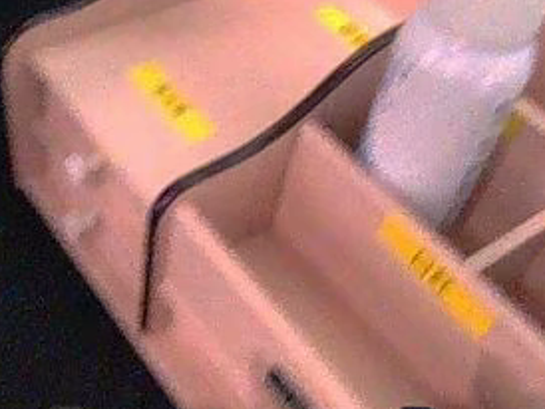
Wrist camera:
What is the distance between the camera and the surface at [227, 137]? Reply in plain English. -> Roughly 31.4 centimetres.
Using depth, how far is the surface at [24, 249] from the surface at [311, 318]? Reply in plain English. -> Close to 14.2 centimetres.
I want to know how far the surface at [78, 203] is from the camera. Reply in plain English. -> Depth: 35.2 centimetres.
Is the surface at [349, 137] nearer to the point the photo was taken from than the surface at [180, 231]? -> no
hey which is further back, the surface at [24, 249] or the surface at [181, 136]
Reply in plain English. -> That would be the surface at [24, 249].
